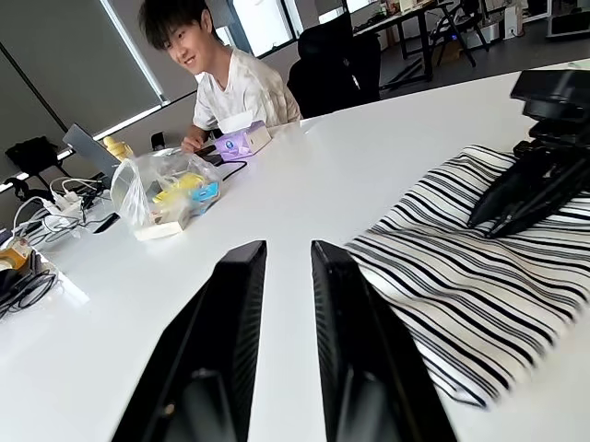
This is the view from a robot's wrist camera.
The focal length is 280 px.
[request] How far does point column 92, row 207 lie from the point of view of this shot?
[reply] Depth: 1.088 m.
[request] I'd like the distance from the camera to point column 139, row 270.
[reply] I'd say 0.460 m.
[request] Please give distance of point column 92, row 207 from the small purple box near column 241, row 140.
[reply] Estimated: 0.740 m.
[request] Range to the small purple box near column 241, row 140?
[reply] 0.754 m.
